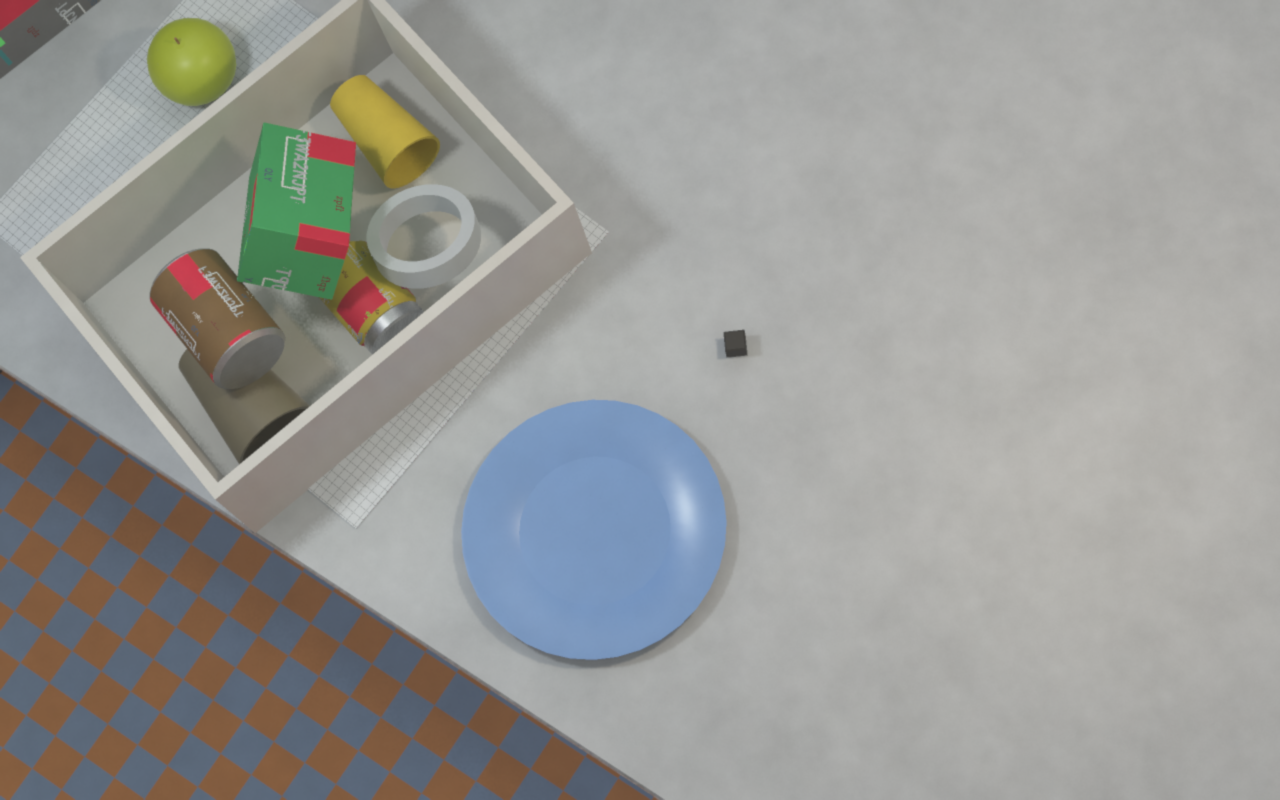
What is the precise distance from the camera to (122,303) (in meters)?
2.008

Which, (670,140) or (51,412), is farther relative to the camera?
(51,412)

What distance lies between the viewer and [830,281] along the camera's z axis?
193.7 cm

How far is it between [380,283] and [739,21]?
43.0 centimetres

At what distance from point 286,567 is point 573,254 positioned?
88.0 cm

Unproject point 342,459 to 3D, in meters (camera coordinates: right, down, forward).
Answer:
(-0.270, 0.054, 1.936)

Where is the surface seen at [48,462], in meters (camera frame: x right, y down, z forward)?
(-0.760, 0.080, 2.739)

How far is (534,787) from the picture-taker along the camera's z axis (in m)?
2.542

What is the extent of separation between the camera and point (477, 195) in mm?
2000

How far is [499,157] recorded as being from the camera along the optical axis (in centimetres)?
195.6

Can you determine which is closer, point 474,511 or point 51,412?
point 474,511

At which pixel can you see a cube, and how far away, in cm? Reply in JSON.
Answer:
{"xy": [735, 343], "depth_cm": 190.9}

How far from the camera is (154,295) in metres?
1.867

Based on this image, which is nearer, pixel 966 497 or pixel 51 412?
pixel 966 497

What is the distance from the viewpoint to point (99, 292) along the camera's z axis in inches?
79.29

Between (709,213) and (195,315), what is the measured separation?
1.565ft

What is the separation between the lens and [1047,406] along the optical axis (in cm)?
187.9

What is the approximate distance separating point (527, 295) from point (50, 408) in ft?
3.469

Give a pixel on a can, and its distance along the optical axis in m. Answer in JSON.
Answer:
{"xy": [217, 318], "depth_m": 1.834}
